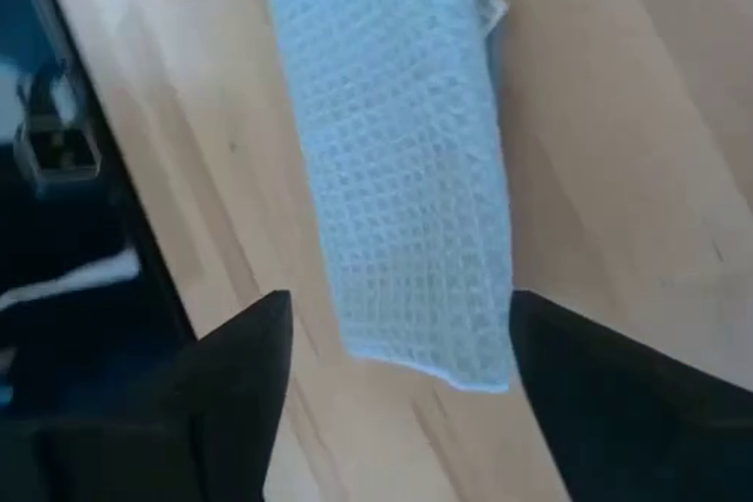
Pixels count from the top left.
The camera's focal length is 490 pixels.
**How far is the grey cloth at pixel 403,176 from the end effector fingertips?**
Looks like 0.089 m.

